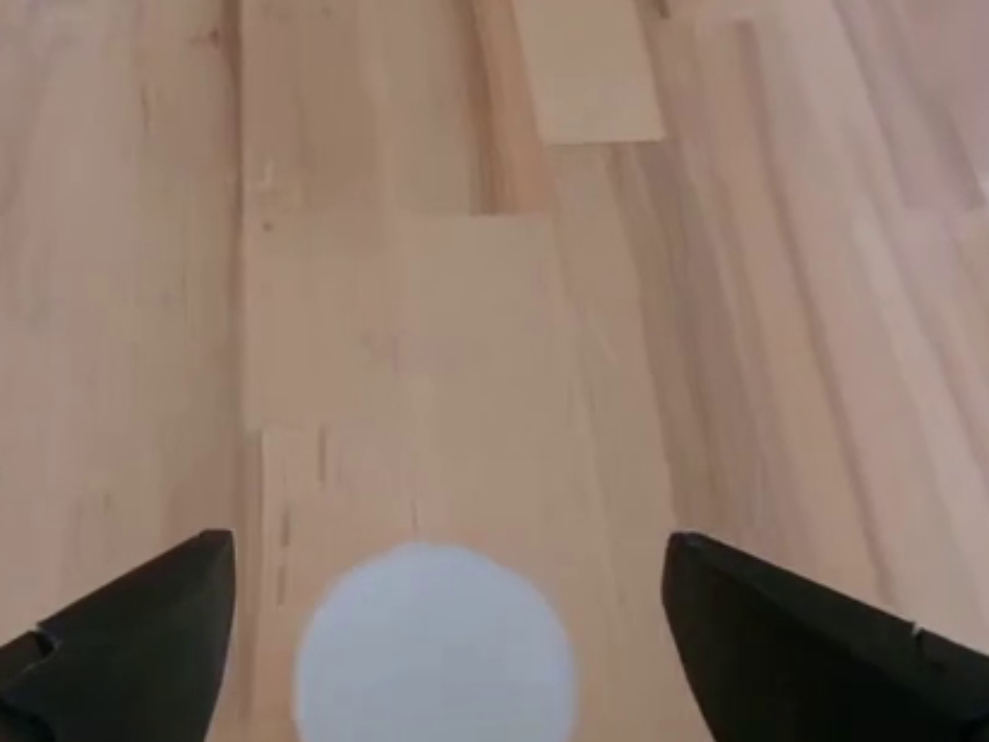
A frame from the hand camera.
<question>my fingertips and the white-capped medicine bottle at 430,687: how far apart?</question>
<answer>Roughly 2.5 cm</answer>
